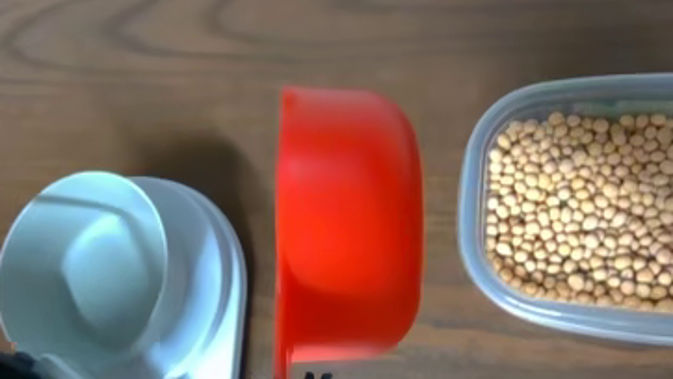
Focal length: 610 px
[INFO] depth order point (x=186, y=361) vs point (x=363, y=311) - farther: Point (x=186, y=361).
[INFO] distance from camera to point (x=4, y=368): 256 mm.
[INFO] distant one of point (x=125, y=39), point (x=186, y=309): Point (x=125, y=39).
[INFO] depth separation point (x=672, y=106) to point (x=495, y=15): 104 mm.
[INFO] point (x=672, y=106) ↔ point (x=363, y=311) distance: 262 mm.
